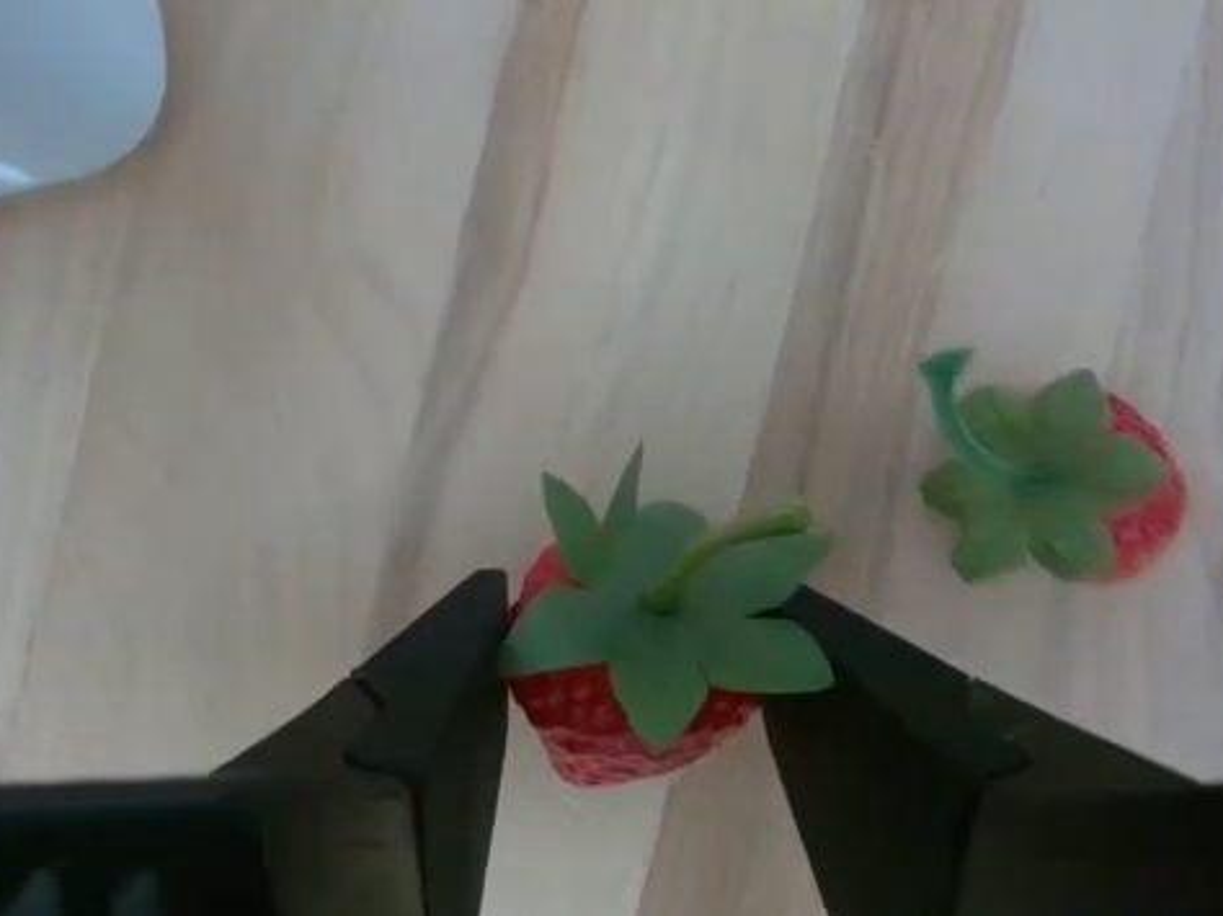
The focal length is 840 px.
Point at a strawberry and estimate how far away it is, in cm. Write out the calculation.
Pixel: (1061, 491)
Edges: (1051, 570), (1055, 382)
Size in pixels = √((1055 - 1051)² + (570 - 382)²) = 188 px
Physical size ≈ 2.4 cm
Depth = focal length · physical size / size in pixels = 840 · 2.4 / 188 = 10.7 cm
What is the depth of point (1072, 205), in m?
0.12
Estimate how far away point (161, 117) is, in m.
0.12
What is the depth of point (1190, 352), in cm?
11.7
